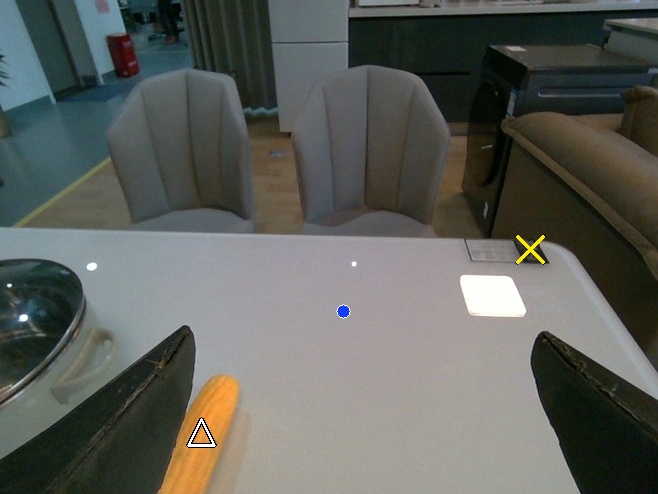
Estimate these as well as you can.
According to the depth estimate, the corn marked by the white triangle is 39.6 cm from the camera.
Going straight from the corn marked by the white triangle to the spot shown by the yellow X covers 65.0 cm.
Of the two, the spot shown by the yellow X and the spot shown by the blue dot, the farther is the spot shown by the yellow X.
